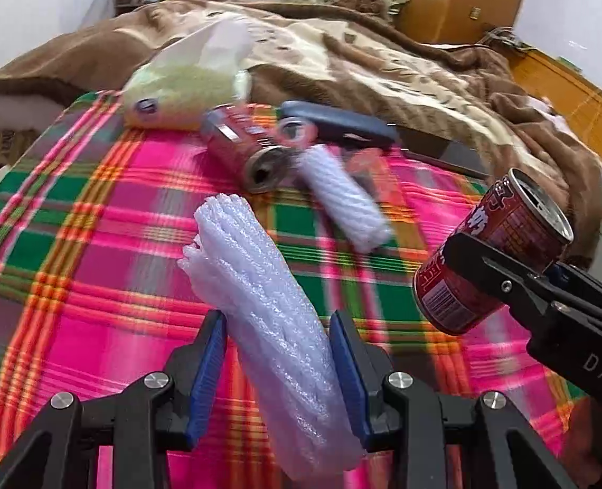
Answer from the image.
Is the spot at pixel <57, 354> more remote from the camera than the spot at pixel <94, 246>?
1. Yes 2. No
2

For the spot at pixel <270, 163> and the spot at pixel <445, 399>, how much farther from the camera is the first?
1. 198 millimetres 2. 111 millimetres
1

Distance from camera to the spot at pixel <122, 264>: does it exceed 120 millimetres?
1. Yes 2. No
1

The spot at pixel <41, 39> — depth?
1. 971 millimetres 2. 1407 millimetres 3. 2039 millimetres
1

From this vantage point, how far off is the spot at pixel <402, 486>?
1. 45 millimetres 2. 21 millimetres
1

